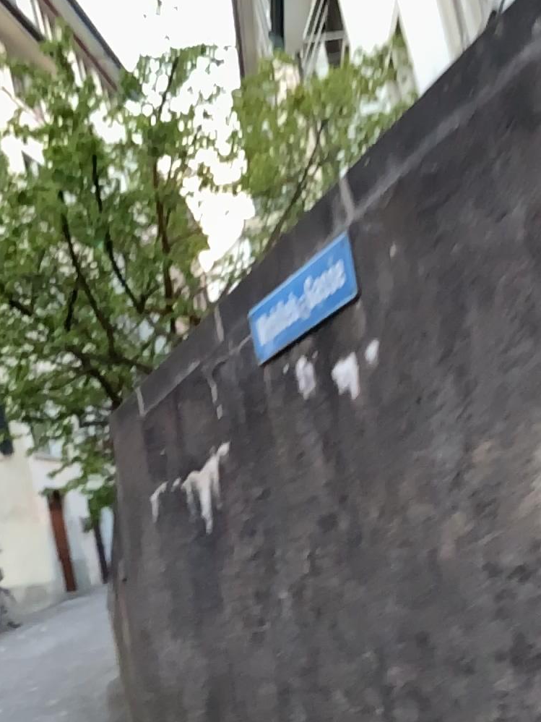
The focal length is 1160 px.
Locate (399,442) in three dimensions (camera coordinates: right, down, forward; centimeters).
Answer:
(38, 24, 343)

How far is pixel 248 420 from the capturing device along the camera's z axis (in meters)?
4.57

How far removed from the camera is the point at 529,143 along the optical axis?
9.17 feet

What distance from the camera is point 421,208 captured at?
10.6ft

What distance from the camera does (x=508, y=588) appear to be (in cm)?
293

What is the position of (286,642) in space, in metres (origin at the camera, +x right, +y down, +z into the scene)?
(0.06, 1.04, 4.23)

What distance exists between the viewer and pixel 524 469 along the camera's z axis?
2.86 meters

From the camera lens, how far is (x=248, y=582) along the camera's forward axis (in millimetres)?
4561

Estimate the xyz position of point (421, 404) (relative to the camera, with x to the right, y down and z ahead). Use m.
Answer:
(0.43, 0.12, 3.31)

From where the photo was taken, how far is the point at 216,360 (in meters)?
4.75

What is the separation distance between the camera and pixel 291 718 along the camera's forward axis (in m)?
4.21

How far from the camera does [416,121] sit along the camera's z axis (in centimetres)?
327
